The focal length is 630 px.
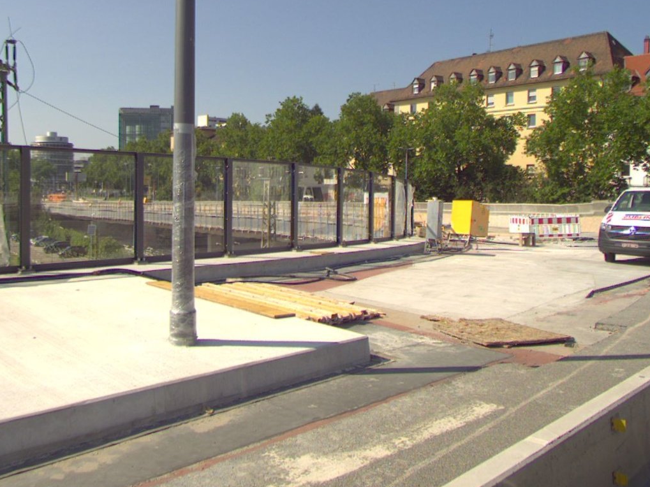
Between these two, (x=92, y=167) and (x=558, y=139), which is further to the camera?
(x=558, y=139)

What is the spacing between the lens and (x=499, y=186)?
76.5m

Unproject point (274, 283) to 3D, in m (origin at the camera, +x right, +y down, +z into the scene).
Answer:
(-0.83, 0.62, 10.17)

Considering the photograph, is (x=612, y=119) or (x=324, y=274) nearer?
(x=324, y=274)

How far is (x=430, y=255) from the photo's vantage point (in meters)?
16.6

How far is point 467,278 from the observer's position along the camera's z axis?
12351 mm

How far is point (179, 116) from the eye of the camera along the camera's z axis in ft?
17.5

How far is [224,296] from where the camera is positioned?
7654mm

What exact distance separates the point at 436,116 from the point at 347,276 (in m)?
70.2

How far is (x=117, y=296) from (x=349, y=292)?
3.96 meters

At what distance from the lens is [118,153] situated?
9957mm

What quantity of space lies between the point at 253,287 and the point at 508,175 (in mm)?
71723

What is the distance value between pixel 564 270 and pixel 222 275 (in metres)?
7.87

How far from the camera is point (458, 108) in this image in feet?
263

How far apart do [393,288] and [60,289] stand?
5.38 meters

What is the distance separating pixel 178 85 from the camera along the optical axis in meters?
5.39

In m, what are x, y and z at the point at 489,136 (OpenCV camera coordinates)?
(19.39, -12.38, 78.86)

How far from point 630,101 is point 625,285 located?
59.9 meters

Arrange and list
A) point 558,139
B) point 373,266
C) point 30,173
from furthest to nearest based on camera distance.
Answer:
point 558,139 > point 373,266 > point 30,173

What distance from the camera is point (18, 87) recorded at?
59.9ft

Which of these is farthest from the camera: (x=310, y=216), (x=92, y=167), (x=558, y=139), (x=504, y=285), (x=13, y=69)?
(x=558, y=139)

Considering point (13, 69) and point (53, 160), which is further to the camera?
point (13, 69)

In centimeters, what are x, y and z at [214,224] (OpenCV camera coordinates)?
(-1002, -163, 5668)
